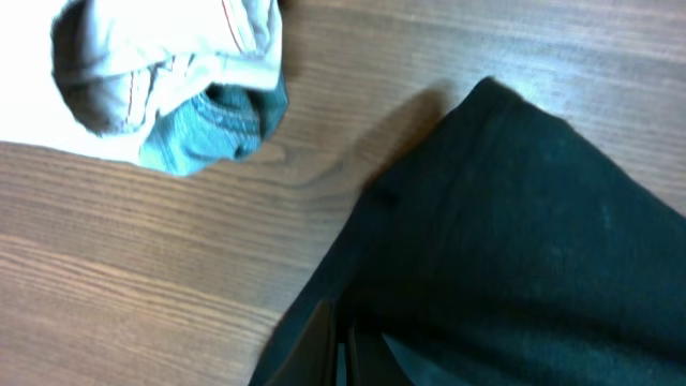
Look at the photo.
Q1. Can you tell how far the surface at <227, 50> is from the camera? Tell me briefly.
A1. The surface at <227, 50> is at a depth of 14.6 centimeters.

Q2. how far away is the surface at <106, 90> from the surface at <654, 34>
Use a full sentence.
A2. The estimated distance from the surface at <106, 90> to the surface at <654, 34> is 28.1 centimeters.

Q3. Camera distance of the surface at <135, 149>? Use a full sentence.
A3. The camera sees the surface at <135, 149> at a depth of 16.5 centimeters.

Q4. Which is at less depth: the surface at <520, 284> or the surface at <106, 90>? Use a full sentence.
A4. Comparing how far the surface at <520, 284> and the surface at <106, 90> are from the camera, the nearer is the surface at <106, 90>.

